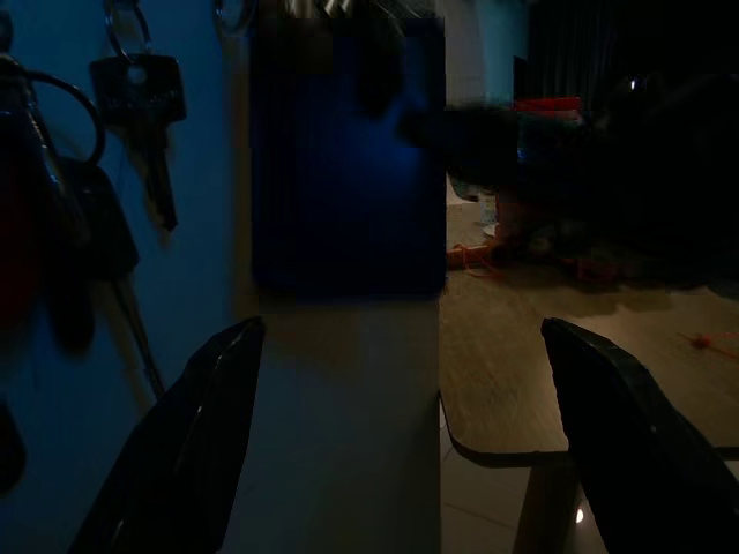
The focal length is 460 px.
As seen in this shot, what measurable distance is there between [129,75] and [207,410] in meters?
0.112

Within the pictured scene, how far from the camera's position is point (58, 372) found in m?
0.137

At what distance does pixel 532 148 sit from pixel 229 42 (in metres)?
0.120

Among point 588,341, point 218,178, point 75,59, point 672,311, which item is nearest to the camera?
point 588,341

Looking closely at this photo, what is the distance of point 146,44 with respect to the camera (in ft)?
0.477

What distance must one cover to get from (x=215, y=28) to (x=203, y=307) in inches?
4.15

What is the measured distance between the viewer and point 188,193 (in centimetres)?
17.0

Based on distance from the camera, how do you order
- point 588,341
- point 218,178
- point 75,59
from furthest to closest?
1. point 218,178
2. point 75,59
3. point 588,341

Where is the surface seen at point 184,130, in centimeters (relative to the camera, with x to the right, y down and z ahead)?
(-6.6, -5.3, 16.4)

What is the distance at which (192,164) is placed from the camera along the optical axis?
16.9 cm

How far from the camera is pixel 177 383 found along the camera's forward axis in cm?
8.3

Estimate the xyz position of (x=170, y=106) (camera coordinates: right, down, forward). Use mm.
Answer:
(-62, -54, 144)

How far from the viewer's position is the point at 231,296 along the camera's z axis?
0.197 metres

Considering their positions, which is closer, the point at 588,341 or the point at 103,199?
the point at 588,341

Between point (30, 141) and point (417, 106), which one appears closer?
point (30, 141)

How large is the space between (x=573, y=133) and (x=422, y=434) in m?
0.312

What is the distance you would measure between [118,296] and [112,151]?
0.150ft

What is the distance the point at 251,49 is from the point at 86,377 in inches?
5.29

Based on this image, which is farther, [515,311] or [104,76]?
[515,311]

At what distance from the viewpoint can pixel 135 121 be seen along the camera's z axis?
14.1 cm

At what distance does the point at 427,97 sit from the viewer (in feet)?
0.555

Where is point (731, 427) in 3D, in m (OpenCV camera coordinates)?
(0.284, 0.116, 0.358)

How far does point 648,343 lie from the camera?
0.493 meters
